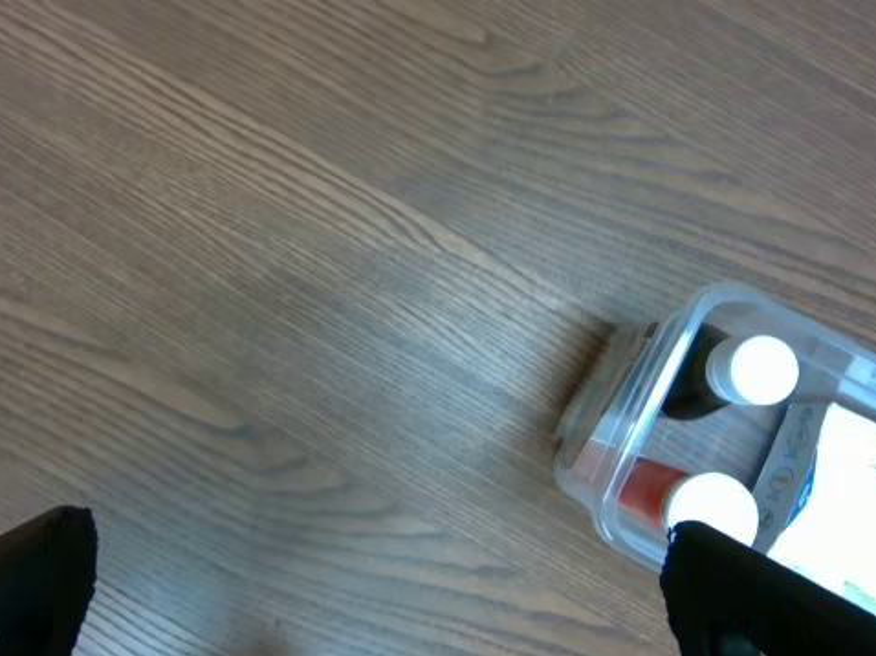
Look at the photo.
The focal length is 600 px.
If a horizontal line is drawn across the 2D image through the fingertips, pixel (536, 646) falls below it.
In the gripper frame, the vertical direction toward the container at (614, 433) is down.
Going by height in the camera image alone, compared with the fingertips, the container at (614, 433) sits higher.
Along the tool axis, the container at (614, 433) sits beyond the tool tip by 162 mm.
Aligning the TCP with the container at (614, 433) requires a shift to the right.
